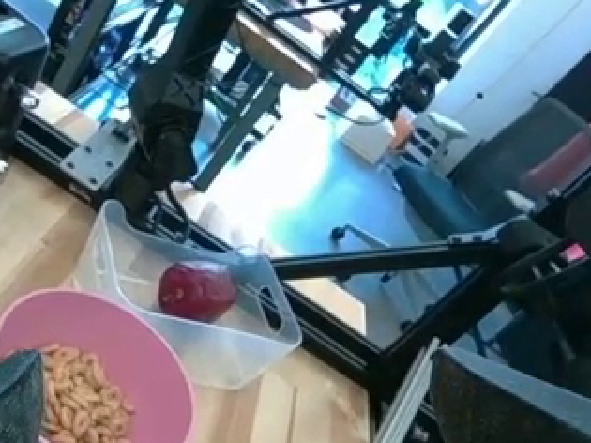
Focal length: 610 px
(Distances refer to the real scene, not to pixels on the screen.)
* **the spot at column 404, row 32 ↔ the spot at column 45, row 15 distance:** 1.90 m
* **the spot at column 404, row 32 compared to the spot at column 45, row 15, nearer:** the spot at column 404, row 32
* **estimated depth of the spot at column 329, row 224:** 3.42 m
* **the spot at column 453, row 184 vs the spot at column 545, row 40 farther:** the spot at column 545, row 40
